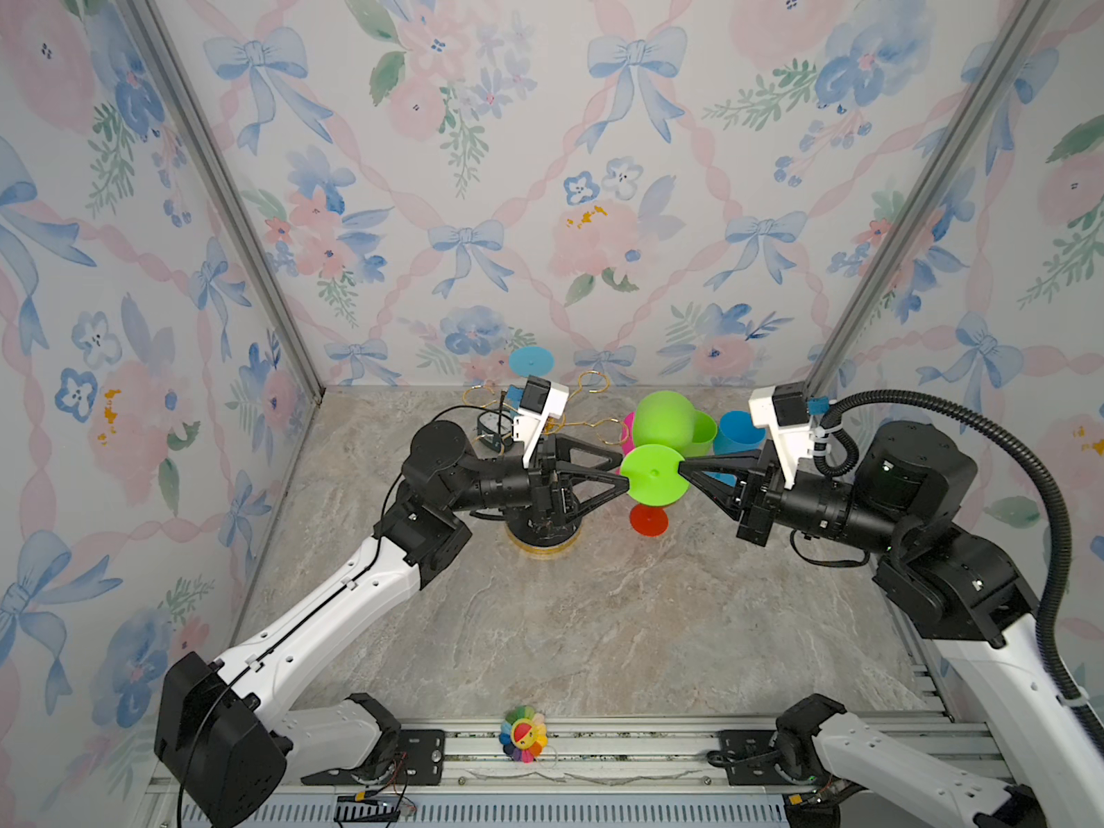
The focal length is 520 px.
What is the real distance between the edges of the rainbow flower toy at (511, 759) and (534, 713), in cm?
7.0
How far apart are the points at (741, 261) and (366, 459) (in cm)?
86.3
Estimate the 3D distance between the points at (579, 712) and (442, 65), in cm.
100.2
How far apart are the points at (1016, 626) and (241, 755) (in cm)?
59.2
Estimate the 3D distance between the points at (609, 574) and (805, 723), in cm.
37.2
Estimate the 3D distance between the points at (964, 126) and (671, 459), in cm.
76.4
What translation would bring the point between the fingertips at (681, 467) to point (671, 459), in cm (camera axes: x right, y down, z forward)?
-1.1, -0.9, -0.3
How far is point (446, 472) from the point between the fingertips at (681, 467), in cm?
24.7
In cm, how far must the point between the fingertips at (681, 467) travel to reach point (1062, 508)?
28.5
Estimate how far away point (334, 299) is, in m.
1.077
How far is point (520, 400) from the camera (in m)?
0.539
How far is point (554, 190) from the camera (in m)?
0.914
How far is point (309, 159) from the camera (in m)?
0.872
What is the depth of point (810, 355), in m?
1.200
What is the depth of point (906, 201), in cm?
91.7
